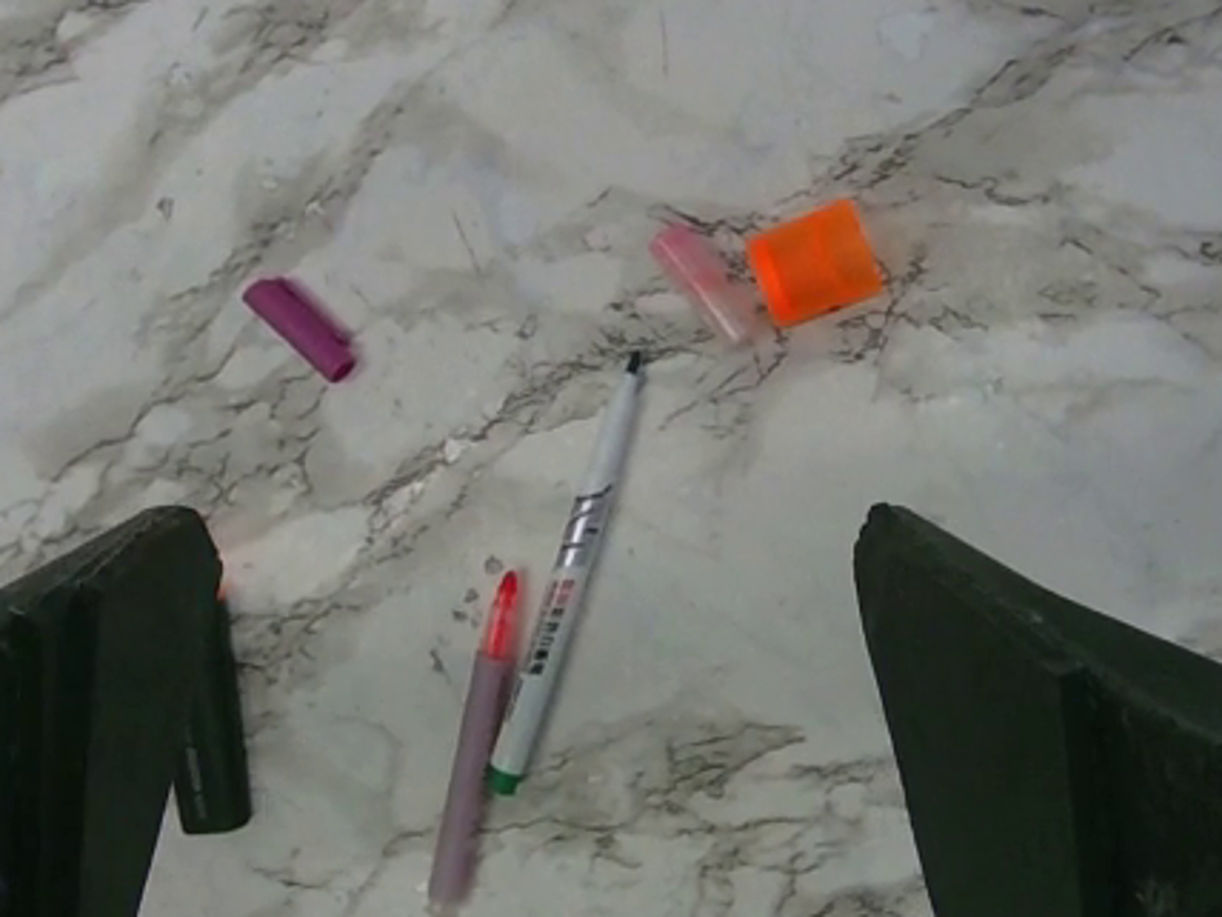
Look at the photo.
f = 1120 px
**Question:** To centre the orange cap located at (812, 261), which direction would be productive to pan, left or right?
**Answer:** right

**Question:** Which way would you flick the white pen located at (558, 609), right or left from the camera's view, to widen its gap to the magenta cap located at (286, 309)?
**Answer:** right

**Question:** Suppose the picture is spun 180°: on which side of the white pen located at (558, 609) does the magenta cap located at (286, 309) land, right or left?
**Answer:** right

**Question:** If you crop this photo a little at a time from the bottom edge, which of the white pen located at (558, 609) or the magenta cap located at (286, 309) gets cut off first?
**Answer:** the white pen

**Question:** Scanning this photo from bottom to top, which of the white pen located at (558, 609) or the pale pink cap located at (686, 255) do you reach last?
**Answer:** the pale pink cap

